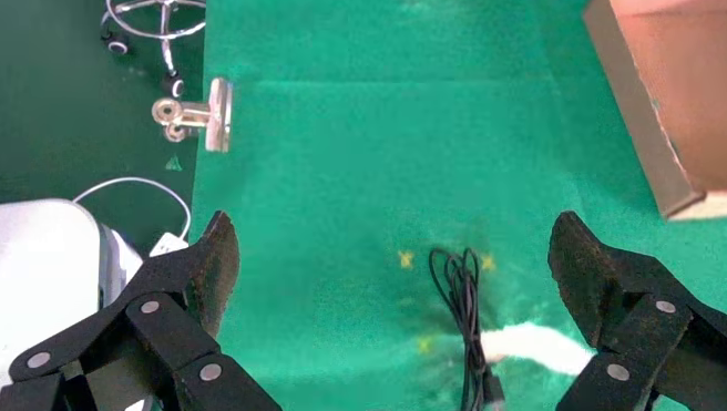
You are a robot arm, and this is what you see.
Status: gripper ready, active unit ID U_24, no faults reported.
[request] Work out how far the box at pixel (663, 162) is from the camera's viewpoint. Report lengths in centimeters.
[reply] About 41.0 centimetres
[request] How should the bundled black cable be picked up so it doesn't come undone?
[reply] Grip the whole bundle gently around its middle
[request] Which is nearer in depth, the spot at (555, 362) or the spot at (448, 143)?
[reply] The spot at (555, 362)
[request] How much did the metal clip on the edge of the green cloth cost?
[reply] I can't tell its price from the photo.
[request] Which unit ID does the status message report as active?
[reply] U_24
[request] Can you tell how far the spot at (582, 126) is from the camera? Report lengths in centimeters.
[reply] About 45.6 centimetres
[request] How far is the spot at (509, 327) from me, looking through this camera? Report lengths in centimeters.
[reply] About 37.4 centimetres
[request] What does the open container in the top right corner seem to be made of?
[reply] Brown cardboard
